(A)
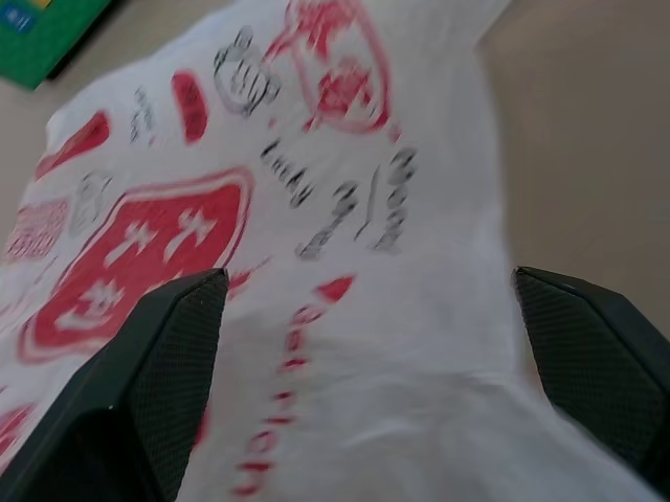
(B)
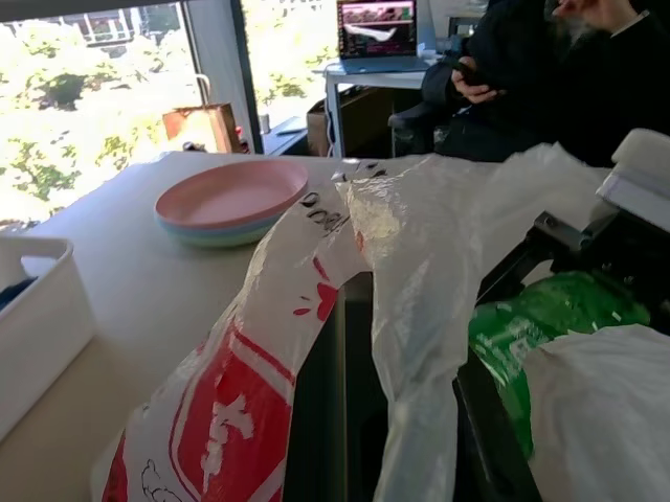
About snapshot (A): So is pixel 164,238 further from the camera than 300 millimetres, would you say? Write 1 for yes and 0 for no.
0
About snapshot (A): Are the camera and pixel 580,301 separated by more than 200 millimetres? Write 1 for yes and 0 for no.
0
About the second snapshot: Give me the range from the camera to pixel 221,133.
About 1220 millimetres from the camera.
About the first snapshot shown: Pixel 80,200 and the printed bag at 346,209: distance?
About 171 millimetres apart.
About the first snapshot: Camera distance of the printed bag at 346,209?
The depth is 165 millimetres.
